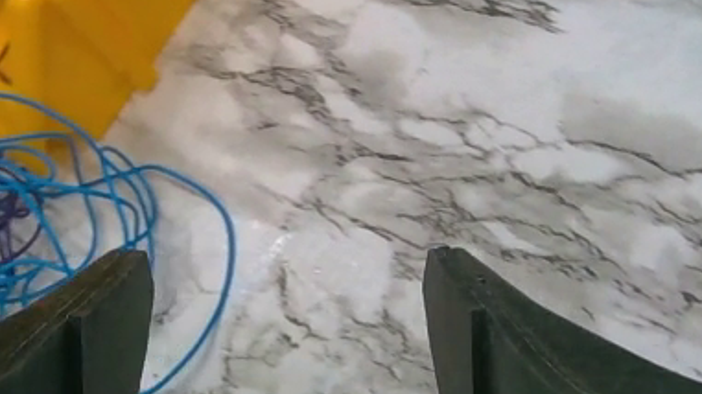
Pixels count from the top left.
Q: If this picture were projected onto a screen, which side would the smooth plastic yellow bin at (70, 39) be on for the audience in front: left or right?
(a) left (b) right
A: (a)
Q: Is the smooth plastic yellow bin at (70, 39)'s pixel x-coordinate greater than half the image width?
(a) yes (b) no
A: (b)
